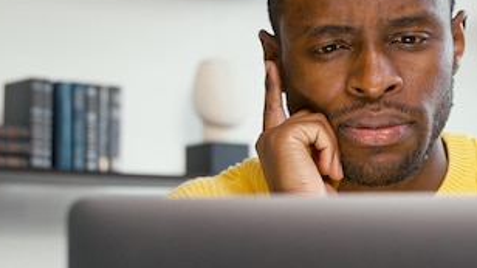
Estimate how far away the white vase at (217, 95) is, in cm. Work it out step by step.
Edges: (215, 58), (217, 142)
Real span ≈ 18.2 cm
Span in pixels = √((217 − 215)² + (142 − 58)²) = 84 px
Focal length ≈ 1350 px
Distance = focal length × real span ÷ span in pixels = 1350 × 18.2 ÷ 84 = 292.5 cm
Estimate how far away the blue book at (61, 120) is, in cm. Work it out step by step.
Edges: (63, 82), (62, 170)
Real span ≈ 17.0 cm
Span in pixels = √((63 − 62)² + (170 − 82)²) = 88 px
Distance = focal length × real span ÷ span in pixels = 1350 × 17.0 ÷ 88 = 260.8 cm
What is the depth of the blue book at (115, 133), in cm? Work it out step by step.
Edges: (114, 86), (113, 170)
Real span ≈ 16.9 cm
Span in pixels = √((114 − 113)² + (170 − 86)²) = 84 px
Distance = focal length × real span ÷ span in pixels = 1350 × 16.9 ÷ 84 = 271.6 cm
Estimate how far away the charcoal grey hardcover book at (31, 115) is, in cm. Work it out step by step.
Edges: (34, 78), (32, 166)
Real span ≈ 17.0 cm
Span in pixels = √((34 − 32)² + (166 − 78)²) = 88 px
Distance = focal length × real span ÷ span in pixels = 1350 × 17.0 ÷ 88 = 260.8 cm
